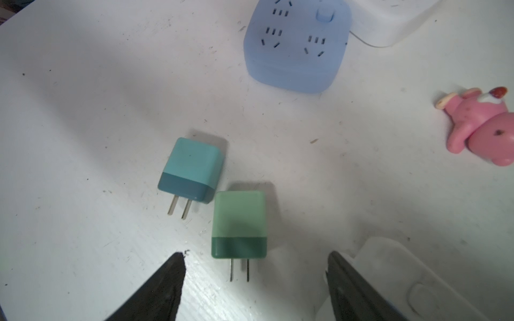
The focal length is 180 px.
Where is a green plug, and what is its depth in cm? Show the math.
Pixel: (240, 231)
Endpoints: (212, 236), (267, 236)
Apparent size = 267 − 212 = 55 px
Real size ≈ 4.0 cm
Distance from the camera = focal length × real size ÷ apparent size = 180 × 4.0 ÷ 55 = 13.1 cm
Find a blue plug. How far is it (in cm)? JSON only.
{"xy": [190, 177], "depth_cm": 14.4}
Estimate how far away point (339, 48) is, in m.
0.167
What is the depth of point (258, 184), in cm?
16.6
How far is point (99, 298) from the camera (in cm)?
14.9
